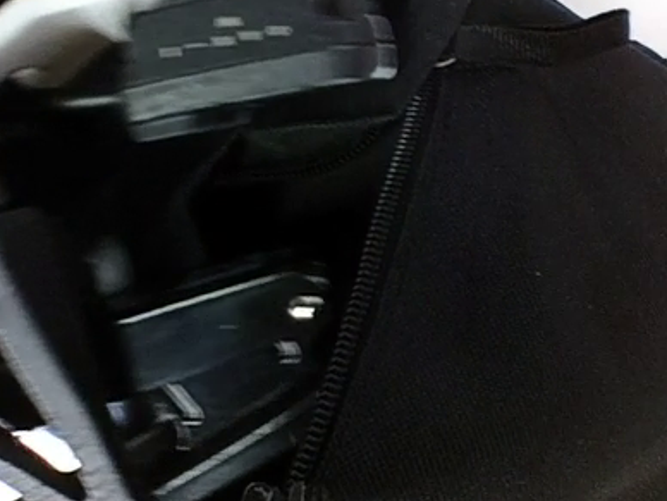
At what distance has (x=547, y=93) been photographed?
0.521 feet

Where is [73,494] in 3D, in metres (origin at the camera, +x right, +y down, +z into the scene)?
(-0.054, 0.053, 0.111)

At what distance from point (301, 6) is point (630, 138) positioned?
11.3cm

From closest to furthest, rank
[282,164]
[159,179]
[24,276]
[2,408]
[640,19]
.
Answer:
[24,276]
[2,408]
[159,179]
[282,164]
[640,19]

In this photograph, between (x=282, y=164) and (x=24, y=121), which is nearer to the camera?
(x=24, y=121)

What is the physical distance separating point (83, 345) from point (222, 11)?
66 mm

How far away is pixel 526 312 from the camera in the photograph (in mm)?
150

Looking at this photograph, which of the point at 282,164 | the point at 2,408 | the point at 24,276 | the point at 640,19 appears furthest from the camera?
the point at 640,19

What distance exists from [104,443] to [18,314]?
32mm

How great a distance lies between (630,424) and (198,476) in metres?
0.118

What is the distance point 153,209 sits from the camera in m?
0.132

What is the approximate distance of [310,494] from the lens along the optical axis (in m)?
0.088

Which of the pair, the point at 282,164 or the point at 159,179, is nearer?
the point at 159,179

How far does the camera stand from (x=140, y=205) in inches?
5.11

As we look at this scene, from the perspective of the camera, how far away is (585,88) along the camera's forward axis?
161mm

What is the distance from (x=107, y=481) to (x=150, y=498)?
0.016 metres

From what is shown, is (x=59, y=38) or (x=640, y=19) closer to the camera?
(x=59, y=38)

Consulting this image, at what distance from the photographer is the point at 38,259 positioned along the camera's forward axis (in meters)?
0.093

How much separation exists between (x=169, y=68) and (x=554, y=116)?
110mm

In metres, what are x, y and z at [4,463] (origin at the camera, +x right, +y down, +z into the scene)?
(-0.067, 0.045, 0.104)

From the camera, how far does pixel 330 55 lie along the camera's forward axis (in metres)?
0.101

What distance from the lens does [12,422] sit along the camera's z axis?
0.110 m

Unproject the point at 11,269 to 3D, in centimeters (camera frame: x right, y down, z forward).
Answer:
(-5.2, 0.4, 8.7)
